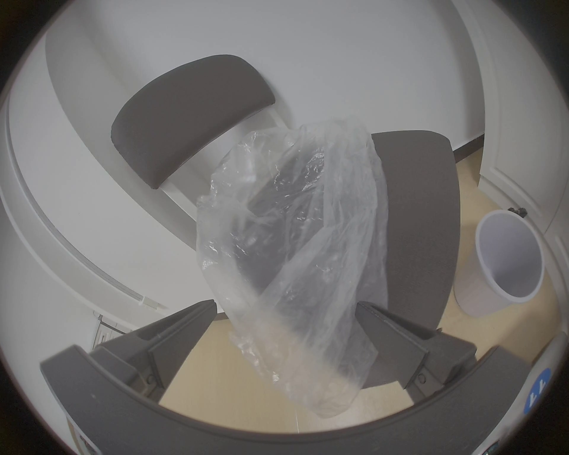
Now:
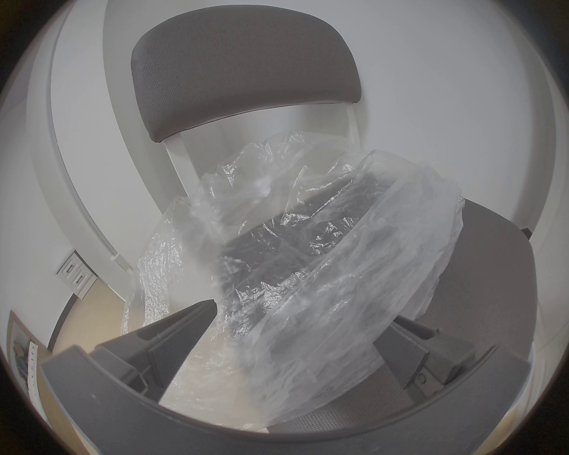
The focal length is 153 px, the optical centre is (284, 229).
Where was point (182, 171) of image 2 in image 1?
[179, 200]
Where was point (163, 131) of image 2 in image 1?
[158, 180]
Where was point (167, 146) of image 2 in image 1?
[163, 189]
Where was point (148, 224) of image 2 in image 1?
[166, 248]
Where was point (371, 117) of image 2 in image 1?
[291, 106]
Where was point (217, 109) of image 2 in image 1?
[184, 155]
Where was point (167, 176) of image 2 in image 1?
[168, 209]
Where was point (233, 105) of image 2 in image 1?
[192, 149]
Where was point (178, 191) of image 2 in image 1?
[179, 217]
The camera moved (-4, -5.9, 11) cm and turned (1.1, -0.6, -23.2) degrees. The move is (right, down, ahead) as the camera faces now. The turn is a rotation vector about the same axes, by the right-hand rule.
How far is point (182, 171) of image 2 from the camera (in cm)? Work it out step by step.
Same point in image 1: (179, 200)
Lens distortion: too large to triangulate
Depth ≈ 18.2 cm
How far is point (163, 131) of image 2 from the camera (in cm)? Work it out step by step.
Same point in image 1: (158, 180)
Lens distortion: too large to triangulate
Depth ≈ 13.8 cm
